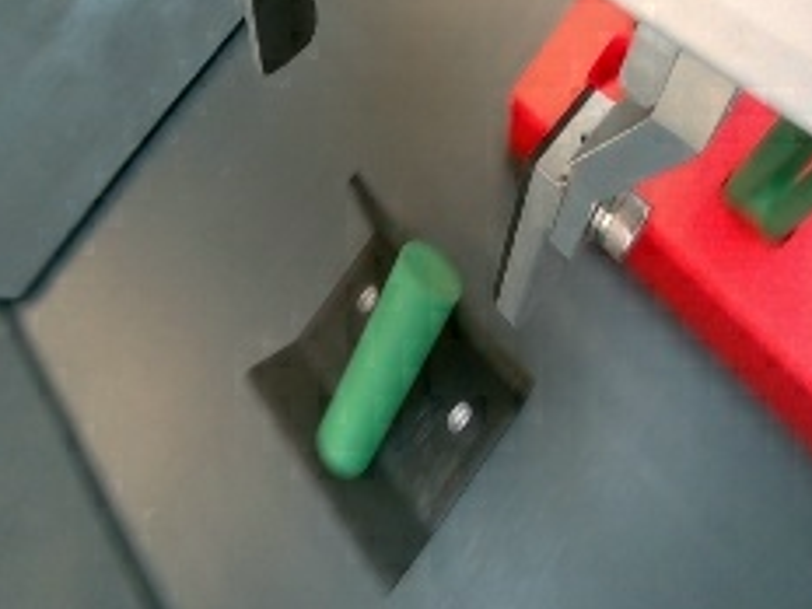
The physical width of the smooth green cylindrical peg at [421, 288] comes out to 3.0 cm.
